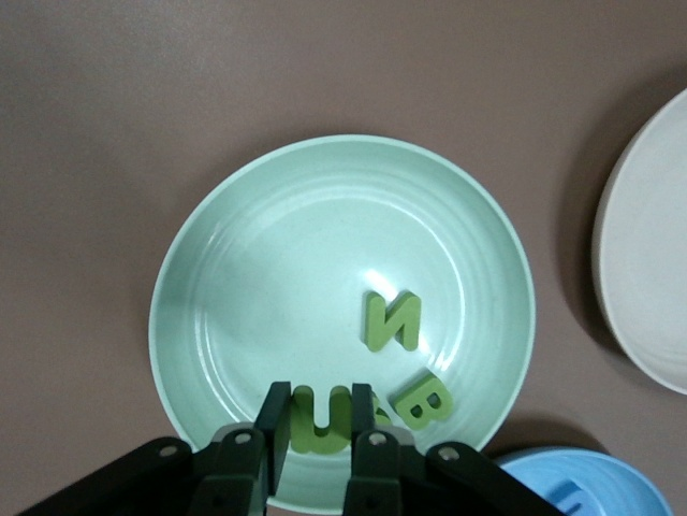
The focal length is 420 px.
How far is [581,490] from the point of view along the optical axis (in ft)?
0.891

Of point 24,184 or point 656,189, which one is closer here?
point 24,184

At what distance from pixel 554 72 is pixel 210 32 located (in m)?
0.189

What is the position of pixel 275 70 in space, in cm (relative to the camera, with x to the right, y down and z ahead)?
(-3.7, -9.8, 21.1)

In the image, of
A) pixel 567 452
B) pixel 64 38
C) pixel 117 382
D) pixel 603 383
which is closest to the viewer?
pixel 64 38

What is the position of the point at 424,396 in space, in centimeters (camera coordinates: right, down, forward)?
(4.4, 7.6, 23.8)

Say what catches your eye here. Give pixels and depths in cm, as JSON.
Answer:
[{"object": "mint green plate", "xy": [214, 258], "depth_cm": 20.7}]

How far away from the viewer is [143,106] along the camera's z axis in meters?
0.204

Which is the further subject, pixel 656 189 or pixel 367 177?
pixel 656 189

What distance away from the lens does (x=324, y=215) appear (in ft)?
0.725

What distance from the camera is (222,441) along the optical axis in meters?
0.118

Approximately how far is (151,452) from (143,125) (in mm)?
160

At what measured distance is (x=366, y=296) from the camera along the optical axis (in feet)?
0.762

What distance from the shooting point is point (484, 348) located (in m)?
0.241

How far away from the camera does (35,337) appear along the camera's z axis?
0.691 ft

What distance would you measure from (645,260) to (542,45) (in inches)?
5.77

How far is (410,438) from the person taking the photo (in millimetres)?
128

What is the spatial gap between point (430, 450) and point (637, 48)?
265 mm
